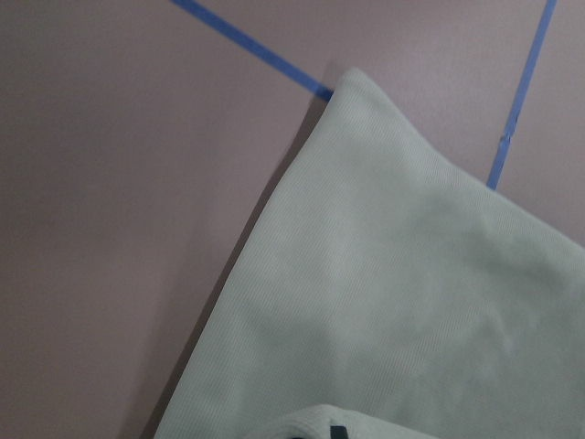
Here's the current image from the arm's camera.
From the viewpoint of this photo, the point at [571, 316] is 353mm away.
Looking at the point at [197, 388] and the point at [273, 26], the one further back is the point at [273, 26].
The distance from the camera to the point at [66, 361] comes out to 239mm.
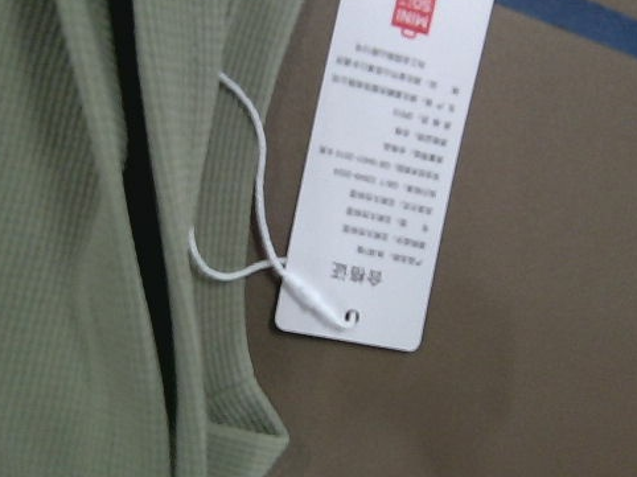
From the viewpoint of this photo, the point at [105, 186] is 130mm away.
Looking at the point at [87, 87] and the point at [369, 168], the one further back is the point at [369, 168].
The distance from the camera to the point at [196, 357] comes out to 141mm.
